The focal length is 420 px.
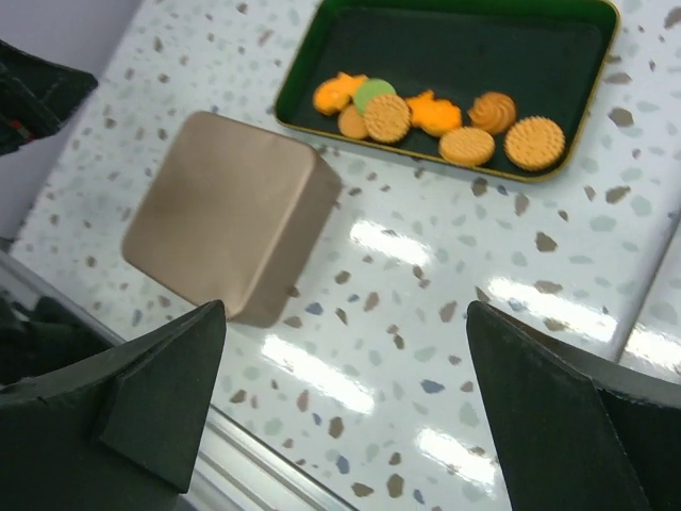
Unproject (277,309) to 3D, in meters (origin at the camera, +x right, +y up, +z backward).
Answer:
(-0.072, -0.048, -0.422)

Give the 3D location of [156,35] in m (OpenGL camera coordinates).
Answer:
(-0.288, 0.339, -0.620)

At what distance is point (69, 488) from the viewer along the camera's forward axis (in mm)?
68

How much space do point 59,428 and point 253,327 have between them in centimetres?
38.3

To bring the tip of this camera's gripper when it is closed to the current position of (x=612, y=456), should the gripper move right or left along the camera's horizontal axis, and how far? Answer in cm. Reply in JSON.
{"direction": "right", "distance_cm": 4.6}

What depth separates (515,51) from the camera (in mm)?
404

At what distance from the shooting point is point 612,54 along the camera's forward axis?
1.222 ft

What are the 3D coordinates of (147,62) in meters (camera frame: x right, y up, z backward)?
(-0.299, 0.296, -0.613)

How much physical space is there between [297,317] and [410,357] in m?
0.12

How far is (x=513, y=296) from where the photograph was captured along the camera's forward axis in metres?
0.35

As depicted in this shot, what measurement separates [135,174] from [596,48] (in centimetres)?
55.3

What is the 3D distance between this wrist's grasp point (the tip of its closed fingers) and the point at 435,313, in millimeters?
241

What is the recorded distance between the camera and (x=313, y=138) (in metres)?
0.47

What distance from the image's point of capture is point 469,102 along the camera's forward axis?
0.41m

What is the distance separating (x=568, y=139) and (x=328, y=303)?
0.869 ft

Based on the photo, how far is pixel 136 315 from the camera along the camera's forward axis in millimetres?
503

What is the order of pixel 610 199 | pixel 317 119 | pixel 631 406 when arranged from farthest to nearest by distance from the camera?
pixel 317 119
pixel 610 199
pixel 631 406

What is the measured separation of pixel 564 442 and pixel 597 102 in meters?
0.38

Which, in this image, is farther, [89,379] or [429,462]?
[429,462]

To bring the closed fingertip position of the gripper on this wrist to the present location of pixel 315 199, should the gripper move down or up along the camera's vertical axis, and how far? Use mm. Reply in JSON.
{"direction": "up", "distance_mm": 78}

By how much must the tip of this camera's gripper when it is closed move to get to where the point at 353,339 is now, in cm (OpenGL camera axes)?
(0.6, -5.5, -24.8)

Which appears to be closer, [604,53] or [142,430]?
[142,430]

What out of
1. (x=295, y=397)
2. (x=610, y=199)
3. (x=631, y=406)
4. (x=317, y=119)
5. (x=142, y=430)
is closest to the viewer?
(x=631, y=406)

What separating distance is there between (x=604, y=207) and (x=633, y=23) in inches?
6.90

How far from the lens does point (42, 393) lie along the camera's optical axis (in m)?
0.07

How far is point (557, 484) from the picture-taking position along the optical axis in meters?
0.09

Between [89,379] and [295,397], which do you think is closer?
[89,379]
